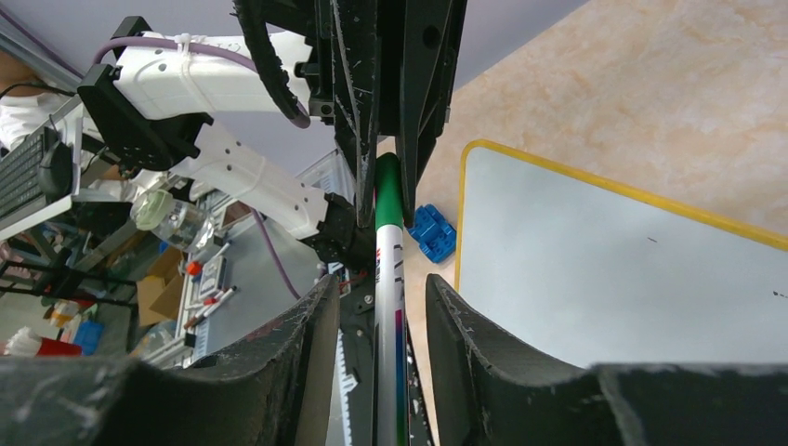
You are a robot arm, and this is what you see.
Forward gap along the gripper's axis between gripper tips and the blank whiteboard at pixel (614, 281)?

Approximately 73 millimetres

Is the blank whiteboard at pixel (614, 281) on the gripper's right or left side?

Right

